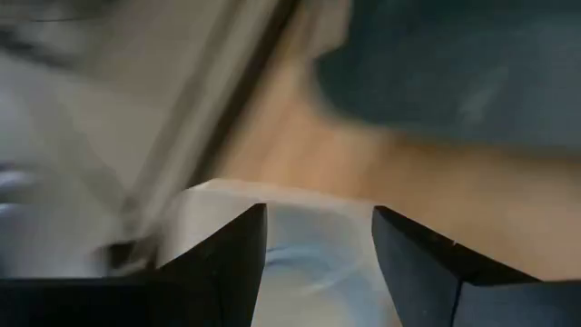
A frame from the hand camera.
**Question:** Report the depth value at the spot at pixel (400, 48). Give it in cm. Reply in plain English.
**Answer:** The camera sees the spot at pixel (400, 48) at a depth of 22.0cm.

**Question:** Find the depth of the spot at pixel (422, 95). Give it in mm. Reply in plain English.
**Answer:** In camera coordinates, the spot at pixel (422, 95) has a depth of 208mm.

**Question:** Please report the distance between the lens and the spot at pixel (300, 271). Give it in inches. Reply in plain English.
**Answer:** The distance from the camera to the spot at pixel (300, 271) is 9.1in.

